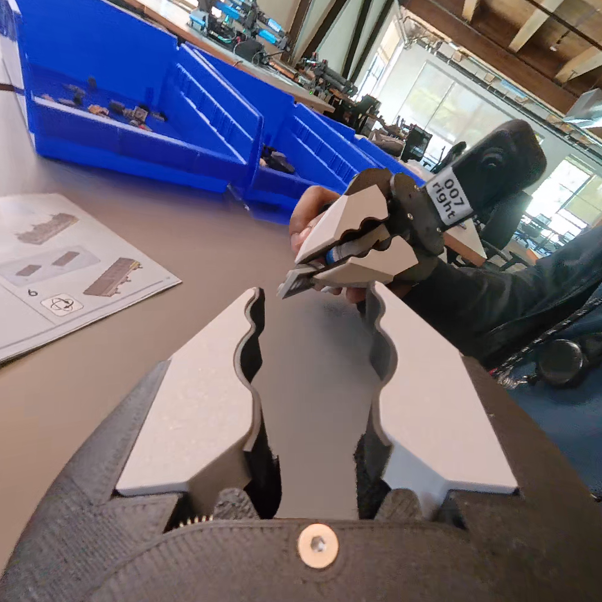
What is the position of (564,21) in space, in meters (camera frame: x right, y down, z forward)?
(3.536, -3.699, 4.497)

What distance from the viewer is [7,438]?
5.71 inches

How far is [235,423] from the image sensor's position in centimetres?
7.3

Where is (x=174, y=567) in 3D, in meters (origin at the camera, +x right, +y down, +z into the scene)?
(-0.018, 0.039, 0.046)

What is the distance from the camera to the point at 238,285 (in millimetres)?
308

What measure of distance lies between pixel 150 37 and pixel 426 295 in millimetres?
540

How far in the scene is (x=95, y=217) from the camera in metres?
0.29

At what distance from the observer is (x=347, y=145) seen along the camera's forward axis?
0.57m

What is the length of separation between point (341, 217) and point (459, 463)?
6.55 inches

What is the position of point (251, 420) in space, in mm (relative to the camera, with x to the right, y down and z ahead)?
(-11, 27, 74)

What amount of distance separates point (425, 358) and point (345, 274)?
0.11 meters

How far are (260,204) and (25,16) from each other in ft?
1.16

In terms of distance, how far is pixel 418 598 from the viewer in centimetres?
4.1

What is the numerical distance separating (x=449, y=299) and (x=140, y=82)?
0.56m

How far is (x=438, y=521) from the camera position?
0.202ft

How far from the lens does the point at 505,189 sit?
0.755 ft

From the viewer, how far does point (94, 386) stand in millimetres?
179

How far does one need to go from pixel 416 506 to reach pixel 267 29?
298.4cm
